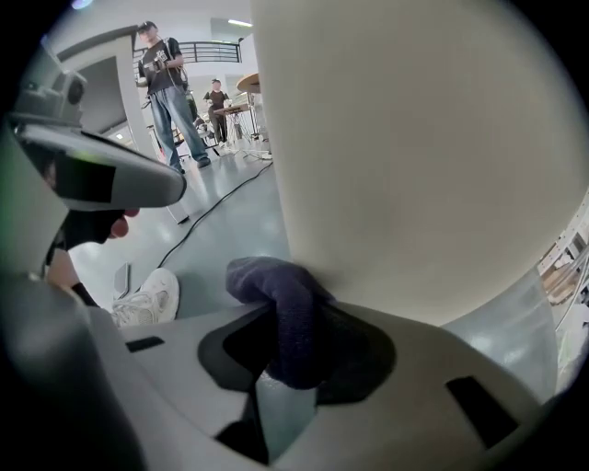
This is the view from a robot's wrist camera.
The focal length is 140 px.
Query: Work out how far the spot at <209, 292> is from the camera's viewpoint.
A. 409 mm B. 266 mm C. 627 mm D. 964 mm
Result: B.
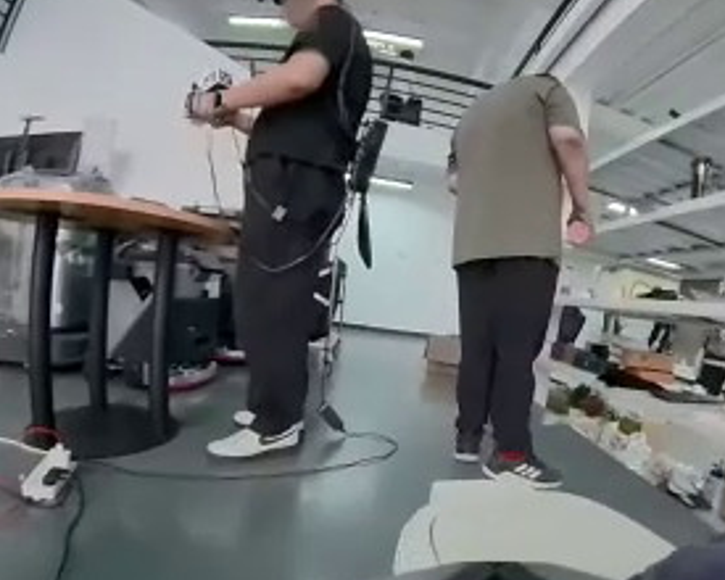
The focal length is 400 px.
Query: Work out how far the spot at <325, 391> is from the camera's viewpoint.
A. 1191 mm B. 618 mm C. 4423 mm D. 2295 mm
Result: D.
